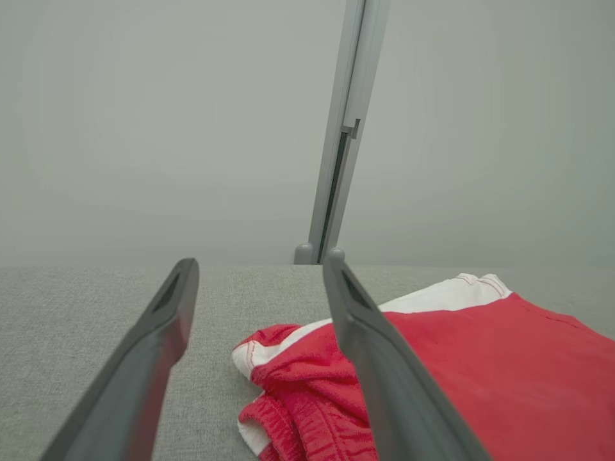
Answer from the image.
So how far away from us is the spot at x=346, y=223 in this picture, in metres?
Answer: 0.693 metres
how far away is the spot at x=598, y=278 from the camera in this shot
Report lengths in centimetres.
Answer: 46.5 centimetres
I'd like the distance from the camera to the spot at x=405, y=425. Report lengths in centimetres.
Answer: 5.7 centimetres
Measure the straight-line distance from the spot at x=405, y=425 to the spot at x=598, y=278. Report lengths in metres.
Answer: 0.560 metres
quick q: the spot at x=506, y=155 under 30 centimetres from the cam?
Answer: no
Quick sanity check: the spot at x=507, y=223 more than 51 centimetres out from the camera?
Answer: yes
